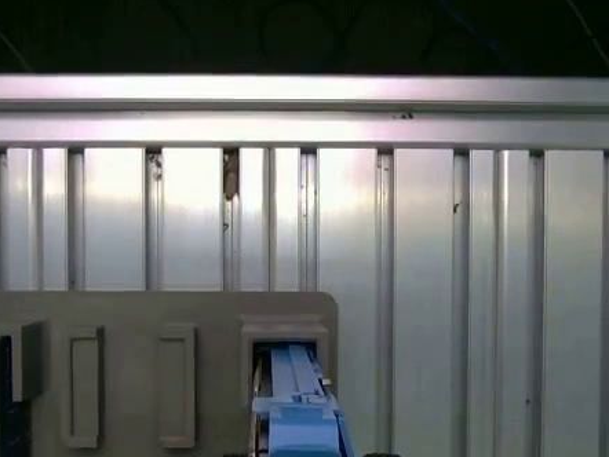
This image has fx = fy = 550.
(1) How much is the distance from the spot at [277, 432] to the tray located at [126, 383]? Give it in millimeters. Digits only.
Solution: 160
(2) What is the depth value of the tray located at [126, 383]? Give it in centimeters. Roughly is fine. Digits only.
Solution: 26
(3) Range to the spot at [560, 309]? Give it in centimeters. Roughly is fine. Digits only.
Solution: 29
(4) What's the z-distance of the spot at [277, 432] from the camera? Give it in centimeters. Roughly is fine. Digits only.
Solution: 13
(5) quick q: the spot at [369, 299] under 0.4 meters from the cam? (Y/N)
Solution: Y
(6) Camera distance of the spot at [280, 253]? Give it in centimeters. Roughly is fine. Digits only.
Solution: 28
